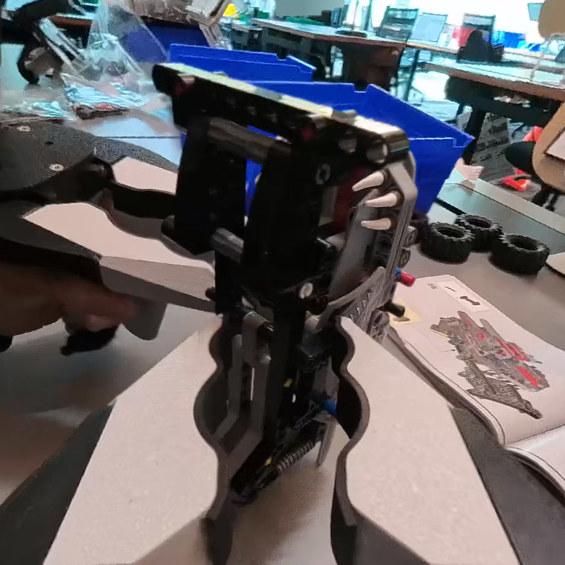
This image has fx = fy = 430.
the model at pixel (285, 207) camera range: 114mm
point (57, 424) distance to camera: 233mm
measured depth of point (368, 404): 90mm
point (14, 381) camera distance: 260mm
